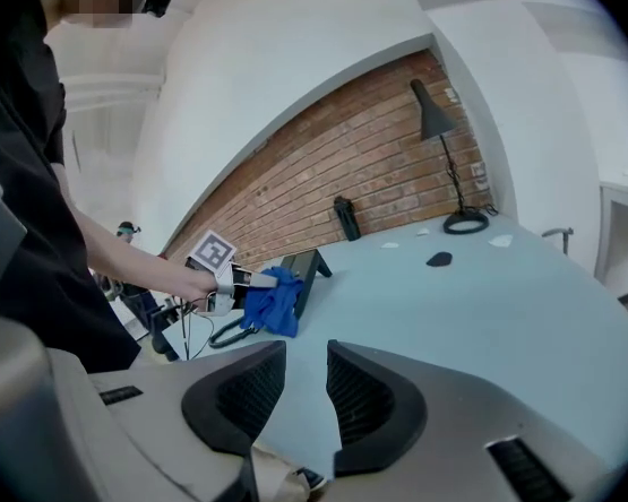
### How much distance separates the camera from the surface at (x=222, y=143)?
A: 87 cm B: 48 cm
A: 87 cm

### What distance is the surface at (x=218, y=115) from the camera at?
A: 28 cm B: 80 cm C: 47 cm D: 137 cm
B: 80 cm

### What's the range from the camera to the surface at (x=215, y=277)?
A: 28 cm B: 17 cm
A: 28 cm

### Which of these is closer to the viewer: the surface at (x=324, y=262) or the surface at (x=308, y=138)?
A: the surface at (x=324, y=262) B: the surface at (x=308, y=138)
A: the surface at (x=324, y=262)

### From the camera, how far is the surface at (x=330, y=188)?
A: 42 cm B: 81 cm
B: 81 cm

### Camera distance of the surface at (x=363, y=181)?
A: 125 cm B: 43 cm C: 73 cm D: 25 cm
C: 73 cm

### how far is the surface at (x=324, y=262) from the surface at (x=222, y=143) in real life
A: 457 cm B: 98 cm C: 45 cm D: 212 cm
B: 98 cm

